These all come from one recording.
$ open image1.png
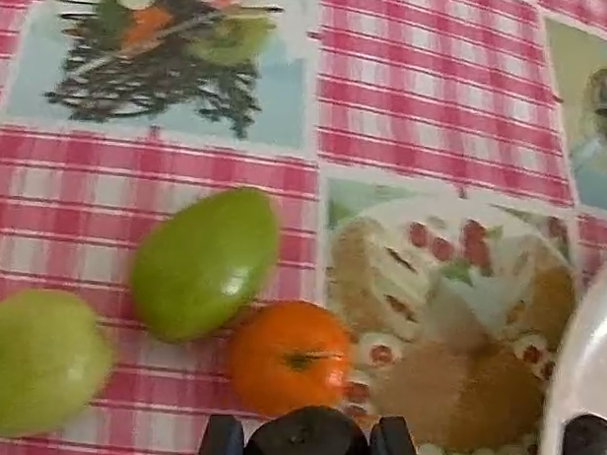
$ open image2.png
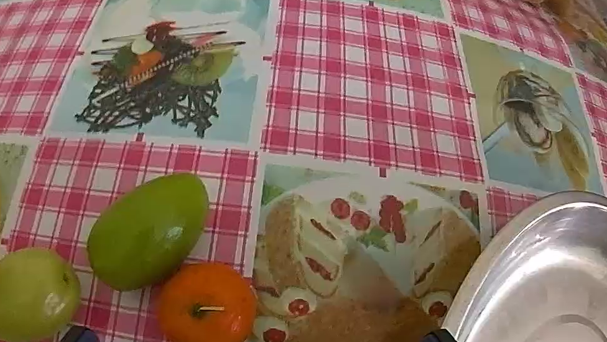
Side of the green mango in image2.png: left.
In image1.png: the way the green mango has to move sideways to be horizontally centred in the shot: right.
